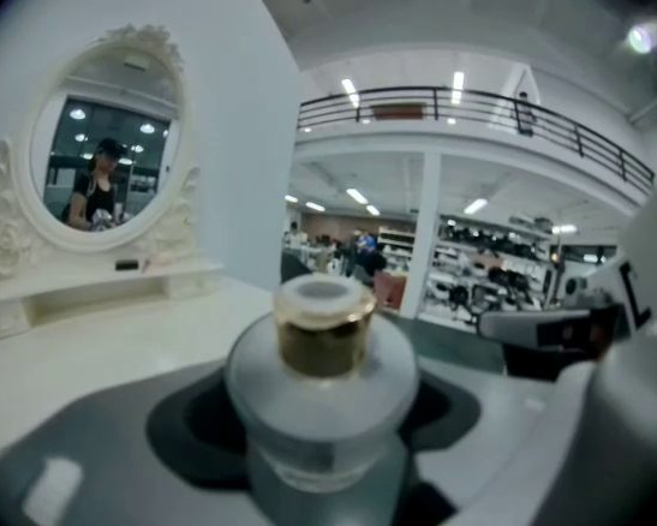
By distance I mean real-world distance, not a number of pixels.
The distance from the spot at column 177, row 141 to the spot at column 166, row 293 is 0.48 metres.
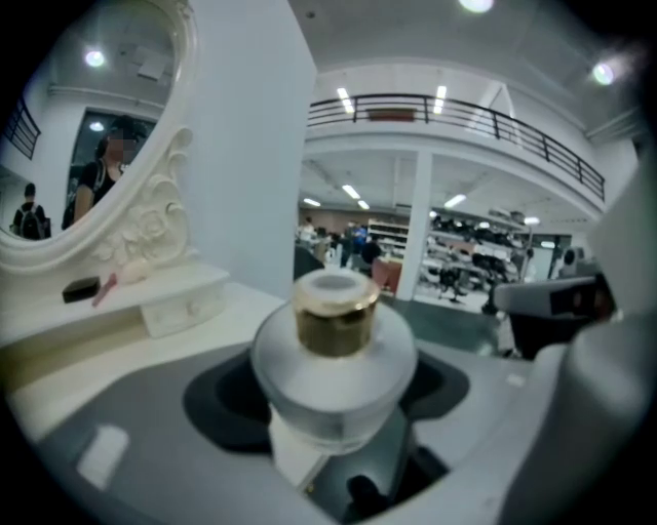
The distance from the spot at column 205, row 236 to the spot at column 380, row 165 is 3.40 metres.
